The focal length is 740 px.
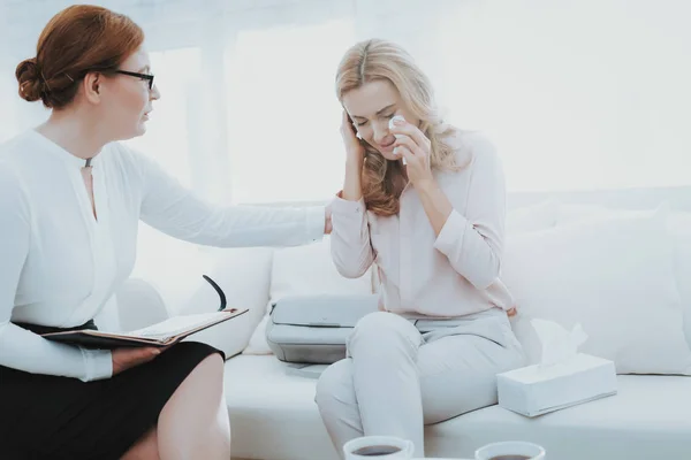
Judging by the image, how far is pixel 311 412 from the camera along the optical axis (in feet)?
5.64

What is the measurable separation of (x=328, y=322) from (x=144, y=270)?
1302 millimetres

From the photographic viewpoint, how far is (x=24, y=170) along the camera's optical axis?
1505mm

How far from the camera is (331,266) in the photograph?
228 centimetres

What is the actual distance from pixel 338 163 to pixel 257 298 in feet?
2.30

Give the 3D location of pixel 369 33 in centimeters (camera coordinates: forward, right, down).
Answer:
(265, 8, -70)

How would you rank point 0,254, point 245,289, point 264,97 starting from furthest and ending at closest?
point 264,97, point 245,289, point 0,254

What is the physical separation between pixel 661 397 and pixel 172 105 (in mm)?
2192

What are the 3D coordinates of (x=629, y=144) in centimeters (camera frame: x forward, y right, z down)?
(240, 92, -28)

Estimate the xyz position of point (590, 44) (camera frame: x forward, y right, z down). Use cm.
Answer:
(242, 80, -61)

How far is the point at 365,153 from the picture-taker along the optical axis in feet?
6.24

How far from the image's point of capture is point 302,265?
7.57 feet

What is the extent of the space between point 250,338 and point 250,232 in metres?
0.46

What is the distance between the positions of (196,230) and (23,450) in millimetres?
707

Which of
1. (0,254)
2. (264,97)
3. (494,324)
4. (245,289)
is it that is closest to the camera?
(0,254)

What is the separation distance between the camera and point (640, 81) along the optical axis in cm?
238

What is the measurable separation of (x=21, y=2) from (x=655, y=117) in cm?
262

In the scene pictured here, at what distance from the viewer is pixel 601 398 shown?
1617mm

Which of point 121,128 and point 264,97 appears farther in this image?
point 264,97

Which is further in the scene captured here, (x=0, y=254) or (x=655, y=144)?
(x=655, y=144)

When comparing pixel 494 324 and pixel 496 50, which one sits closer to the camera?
pixel 494 324

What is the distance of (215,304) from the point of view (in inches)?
88.3

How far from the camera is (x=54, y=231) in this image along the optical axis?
150 centimetres
